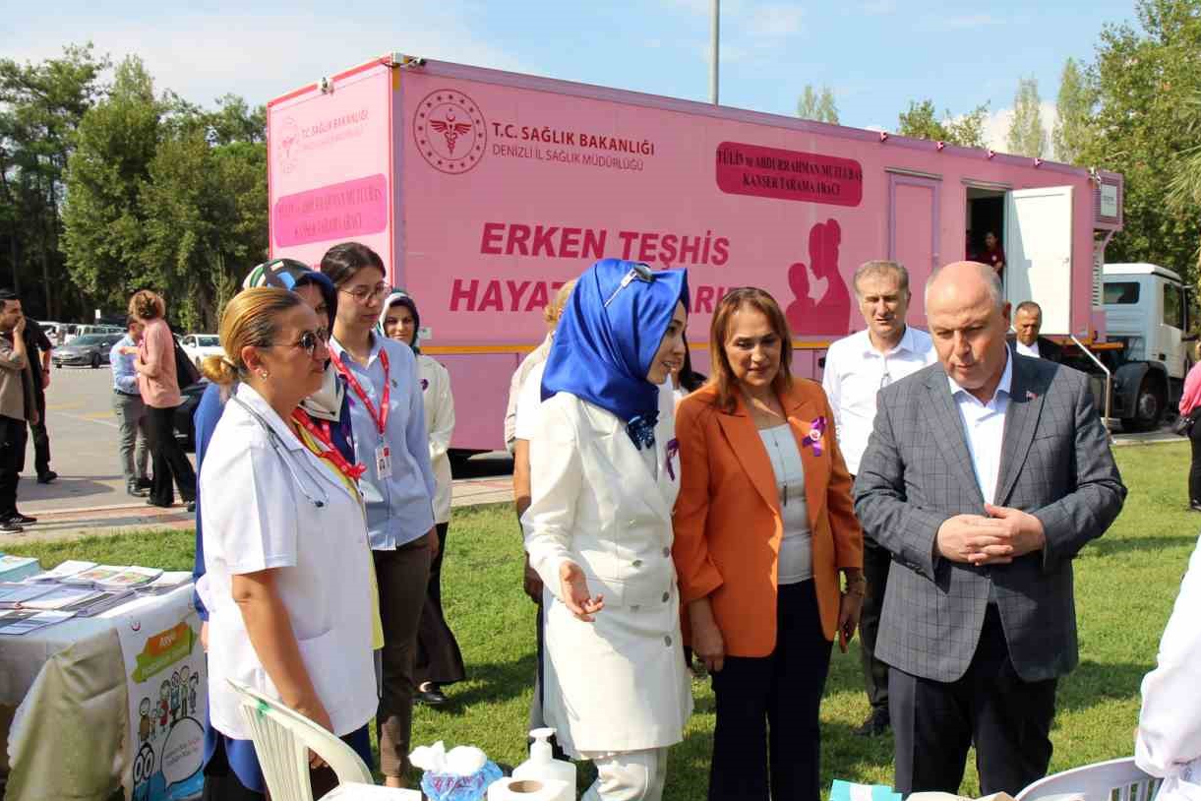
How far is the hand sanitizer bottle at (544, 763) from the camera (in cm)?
176.3
